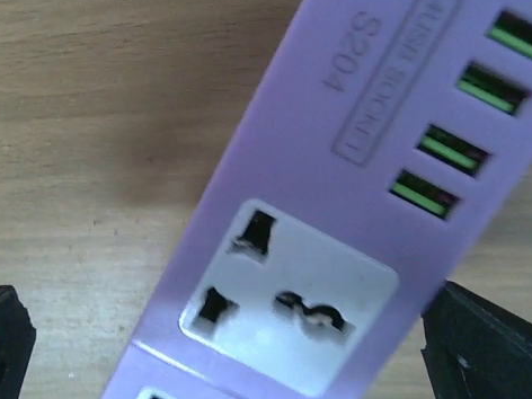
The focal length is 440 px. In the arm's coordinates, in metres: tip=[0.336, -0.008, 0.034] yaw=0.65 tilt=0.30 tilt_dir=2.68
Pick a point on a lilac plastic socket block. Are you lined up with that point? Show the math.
Lilac plastic socket block: pixel (439, 19)
Spot straight below the gripper: (226, 308)
Error right in the image ≈ 0.038 m
Error up in the image ≈ 0.059 m
Image right, in the arm's axes = (cos(yaw), sin(yaw)) = (cos(0.65), sin(0.65)) = (0.796, 0.605)
Image up, in the arm's axes = (-sin(yaw), cos(yaw)) = (-0.605, 0.796)
Move = error right * image right + error up * image up = 0.038 * (0.796, 0.605) + 0.059 * (-0.605, 0.796) = (-0.005, 0.070) m
Goal = tip + move = (0.336, -0.008) + (-0.005, 0.070) = (0.331, 0.062) m
Distance to move = sqrt((-0.005)^2 + 0.070^2) = 0.070 m
Lined up (within 0.02 m)? 0.070 >= 0.02, so no
